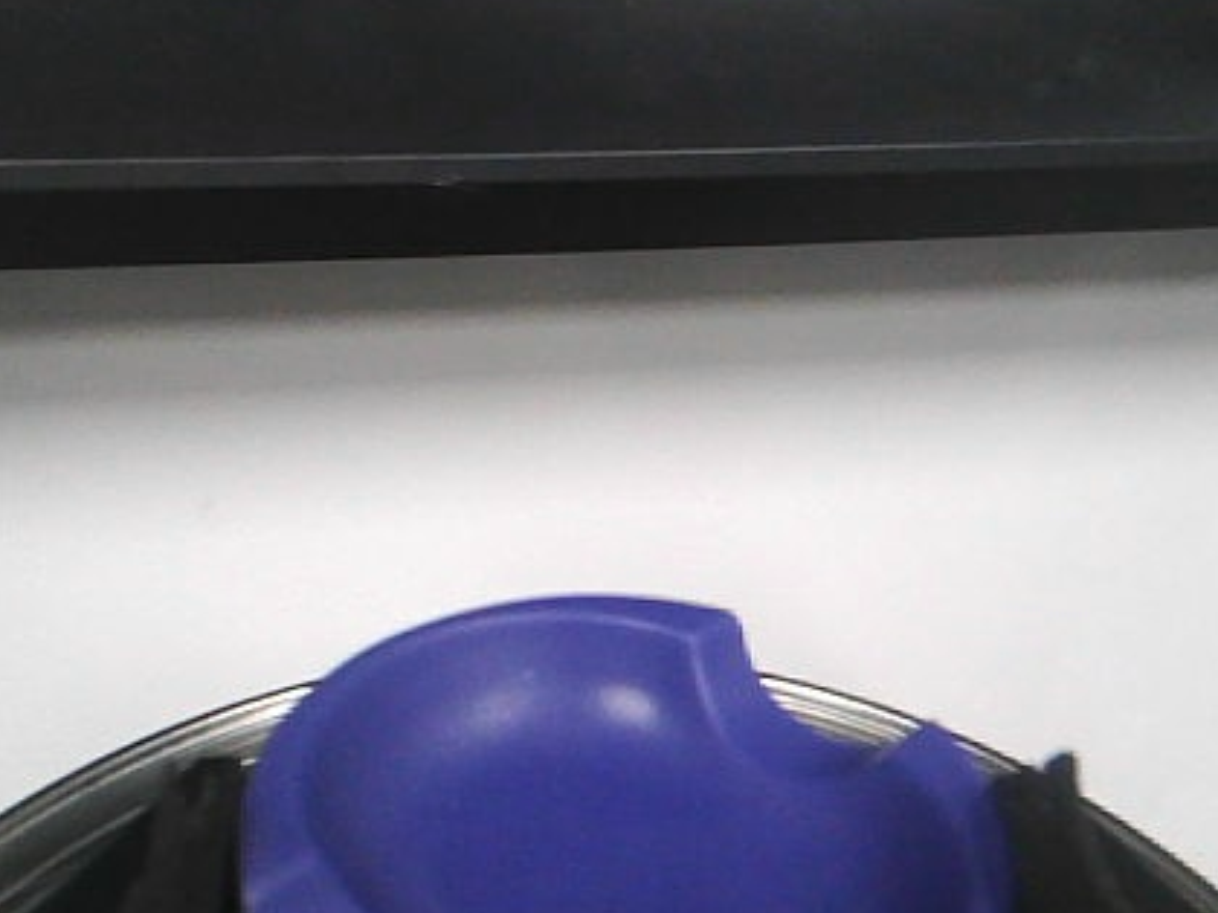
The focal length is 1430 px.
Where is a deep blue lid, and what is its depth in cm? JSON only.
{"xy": [604, 908], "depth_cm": 11.3}
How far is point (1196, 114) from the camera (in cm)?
35.7
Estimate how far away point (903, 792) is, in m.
0.116
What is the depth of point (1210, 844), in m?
0.490
